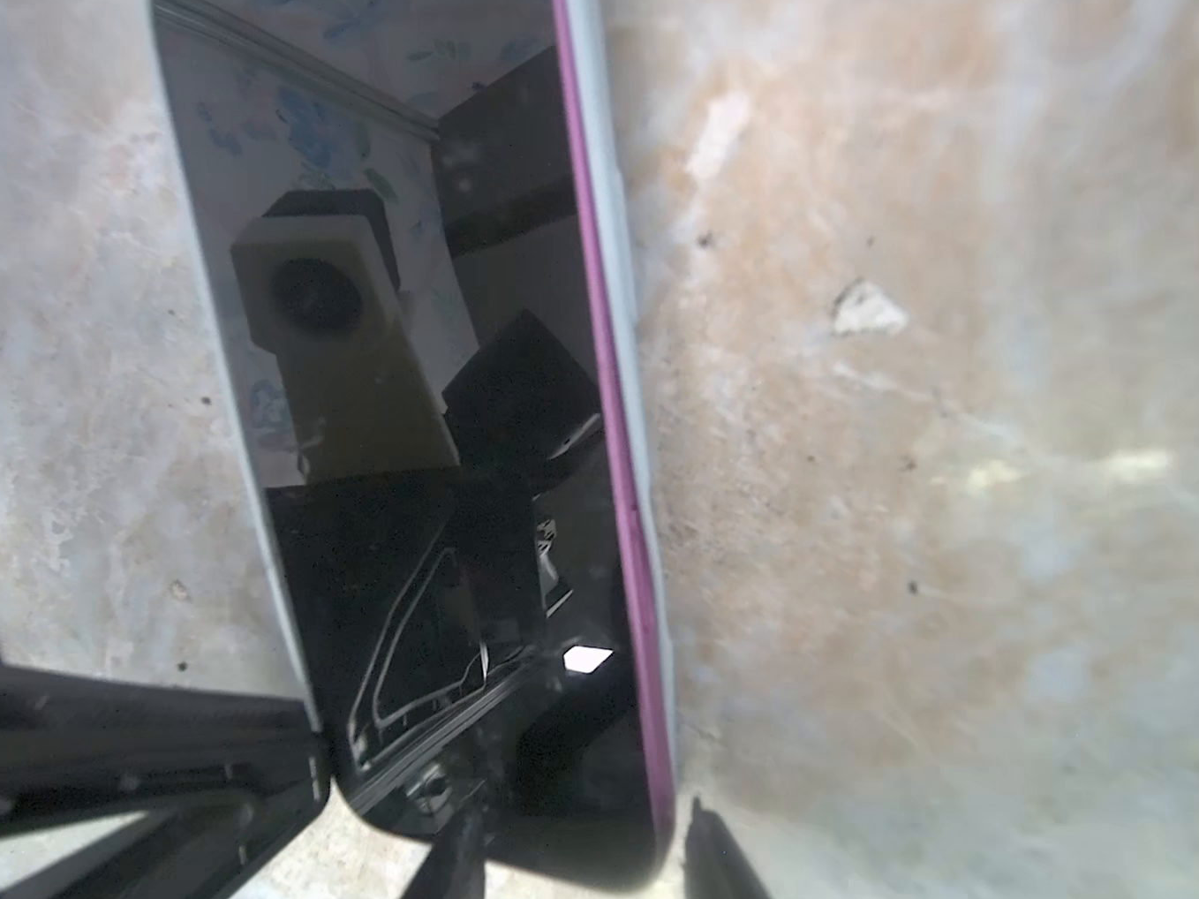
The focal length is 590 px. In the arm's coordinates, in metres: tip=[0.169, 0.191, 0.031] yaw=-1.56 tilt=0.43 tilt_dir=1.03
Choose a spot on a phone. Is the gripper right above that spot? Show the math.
Phone: pixel (531, 720)
Spot straight below the gripper: (614, 769)
Error right in the image ≈ -0.015 m
Error up in the image ≈ 0.010 m
Image right, in the arm's axes = (cos(yaw), sin(yaw)) = (cos(-1.56), sin(-1.56)) = (0.011, -1.000)
Image up, in the arm's axes = (-sin(yaw), cos(yaw)) = (1.000, 0.011)
Move = error right × image right + error up × image up = -0.015 × (0.011, -1.000) + 0.010 × (1.000, 0.011) = (0.010, 0.015) m
Goal = tip + move = (0.169, 0.191) + (0.010, 0.015) = (0.179, 0.206) m
Length of the move = √(0.010² + 0.015²) = 0.018 m
Lined up (within 0.02 m)? 0.018 < 0.02, so yes
